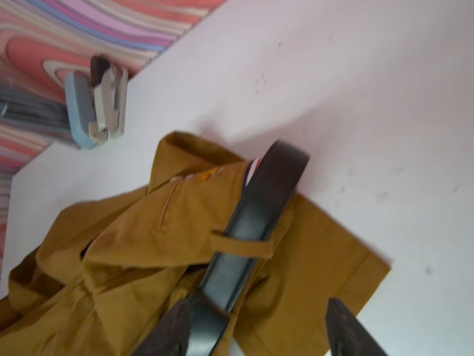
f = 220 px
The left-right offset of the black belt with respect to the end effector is 1.0 inches to the left.
